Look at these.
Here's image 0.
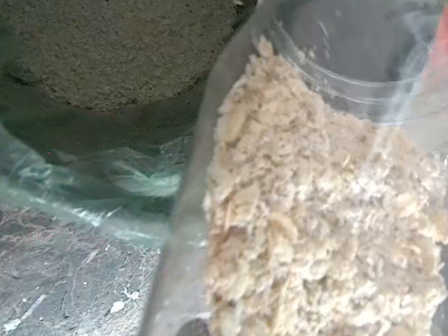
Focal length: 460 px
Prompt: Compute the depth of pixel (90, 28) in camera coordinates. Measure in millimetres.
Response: 340 mm

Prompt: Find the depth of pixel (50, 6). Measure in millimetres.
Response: 329 mm

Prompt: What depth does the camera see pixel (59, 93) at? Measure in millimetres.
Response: 344 mm

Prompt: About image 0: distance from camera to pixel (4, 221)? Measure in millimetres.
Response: 382 mm

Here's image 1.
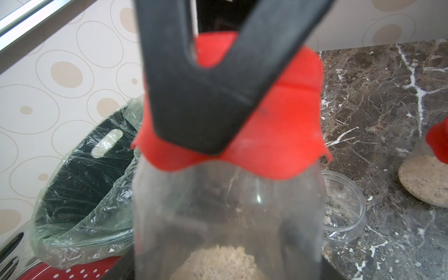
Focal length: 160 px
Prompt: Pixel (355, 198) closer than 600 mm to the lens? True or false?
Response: True

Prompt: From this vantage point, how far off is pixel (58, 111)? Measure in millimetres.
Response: 398 mm

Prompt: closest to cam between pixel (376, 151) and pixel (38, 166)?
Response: Pixel (376, 151)

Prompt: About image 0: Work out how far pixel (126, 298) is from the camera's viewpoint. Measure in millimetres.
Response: 418 mm

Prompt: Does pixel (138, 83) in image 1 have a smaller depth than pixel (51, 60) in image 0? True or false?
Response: False

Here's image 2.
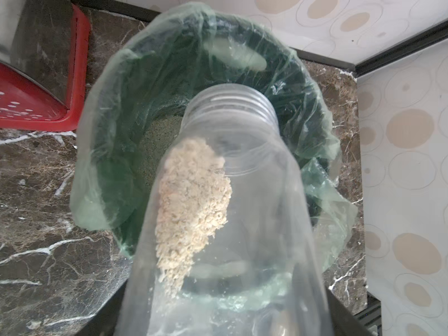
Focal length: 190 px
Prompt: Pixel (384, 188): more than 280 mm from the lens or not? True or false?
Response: True

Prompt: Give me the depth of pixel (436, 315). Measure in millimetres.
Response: 521 mm

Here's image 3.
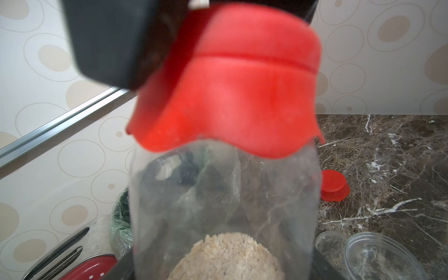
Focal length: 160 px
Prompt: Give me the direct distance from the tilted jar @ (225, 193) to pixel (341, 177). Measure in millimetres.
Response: 413 mm

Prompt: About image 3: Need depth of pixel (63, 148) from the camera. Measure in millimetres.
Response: 426 mm

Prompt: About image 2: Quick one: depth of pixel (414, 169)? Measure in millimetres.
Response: 548 mm

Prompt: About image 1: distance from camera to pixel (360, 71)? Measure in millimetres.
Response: 401 mm

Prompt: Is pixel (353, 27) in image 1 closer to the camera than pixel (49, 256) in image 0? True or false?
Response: False

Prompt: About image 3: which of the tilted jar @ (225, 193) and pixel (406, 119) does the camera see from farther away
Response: Pixel (406, 119)

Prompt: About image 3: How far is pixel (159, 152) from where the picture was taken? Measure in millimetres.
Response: 63 mm

